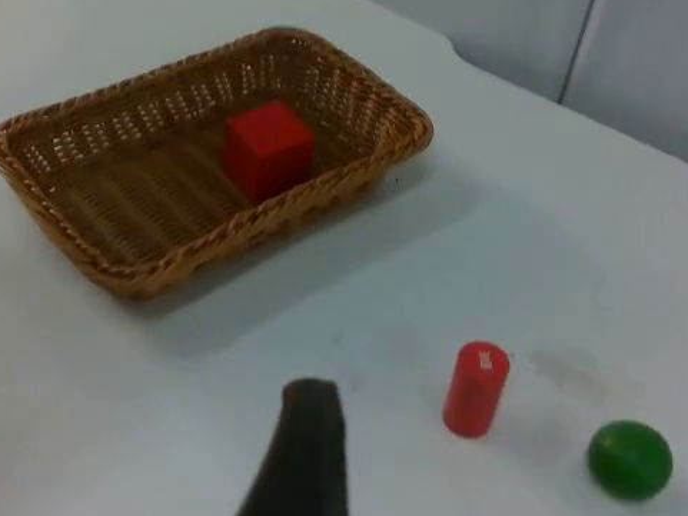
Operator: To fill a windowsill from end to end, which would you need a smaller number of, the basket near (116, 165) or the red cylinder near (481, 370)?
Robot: The basket.
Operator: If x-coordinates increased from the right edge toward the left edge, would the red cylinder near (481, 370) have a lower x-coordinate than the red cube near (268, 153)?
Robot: Yes.
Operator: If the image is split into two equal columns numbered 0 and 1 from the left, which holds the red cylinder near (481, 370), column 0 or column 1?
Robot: Column 1.
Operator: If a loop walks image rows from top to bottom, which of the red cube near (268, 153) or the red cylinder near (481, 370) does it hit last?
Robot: The red cylinder.
